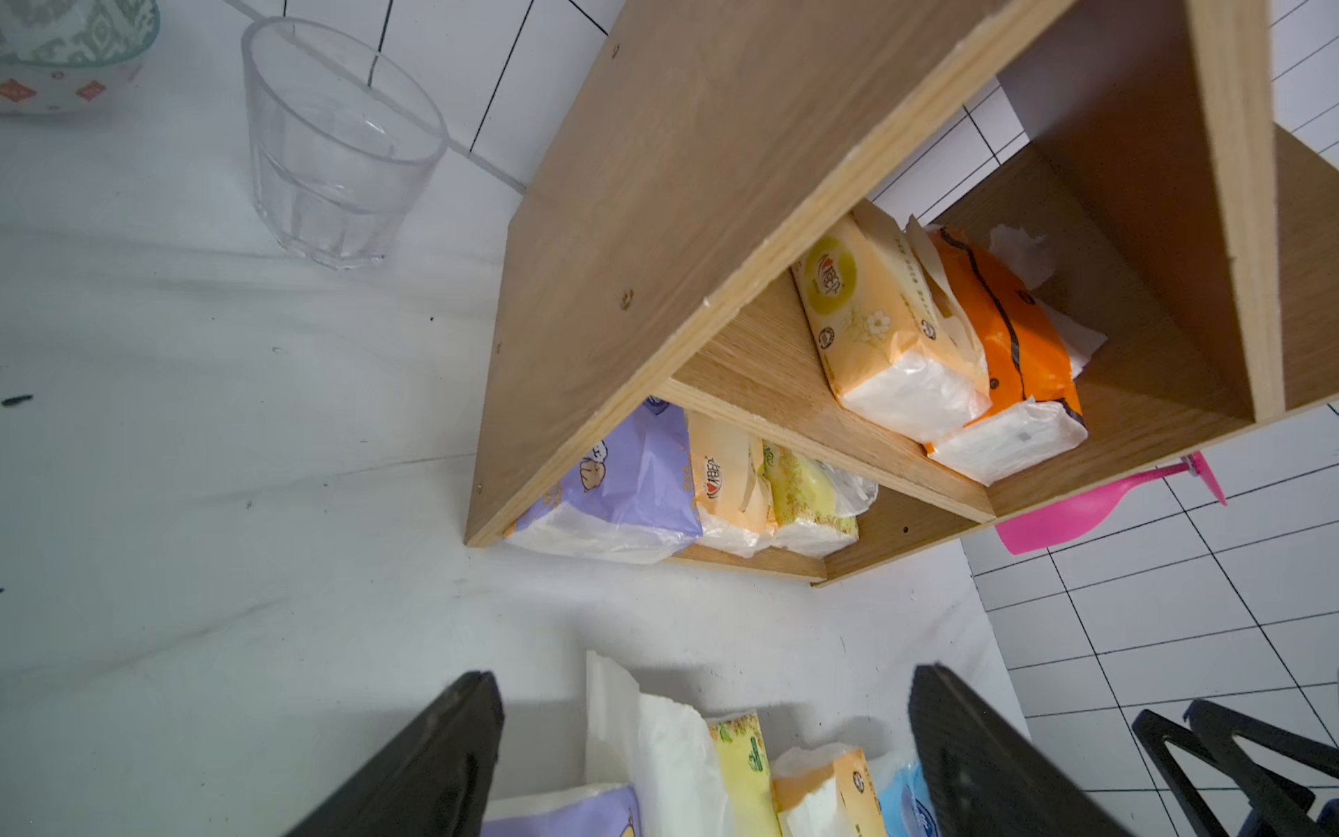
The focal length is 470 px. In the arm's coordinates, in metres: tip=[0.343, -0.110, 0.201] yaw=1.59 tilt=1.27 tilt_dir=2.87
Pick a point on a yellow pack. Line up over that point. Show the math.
Yellow pack: at (899, 347)
Where the gripper would land: (406, 763)
Offset right in the picture ~ 0.108 m
Offset up in the picture ~ 0.146 m
Picture right, in the arm's axes = (cos(yaw), sin(yaw)) = (cos(1.59), sin(1.59)) = (-0.019, 1.000)
Picture up, in the arm's axes = (-sin(yaw), cos(yaw)) = (-1.000, -0.019)
Move = offset right * picture right + offset up * picture up = 0.108 * (-0.019, 1.000) + 0.146 * (-1.000, -0.019) = (-0.148, 0.105) m
Goal = tip + move = (0.343, -0.110) + (-0.148, 0.105) = (0.195, -0.005) m
Distance to move = sqrt((-0.148)**2 + 0.105**2) = 0.181 m
Lined up before the move (within 0.02 m)? 0.181 >= 0.02, so no
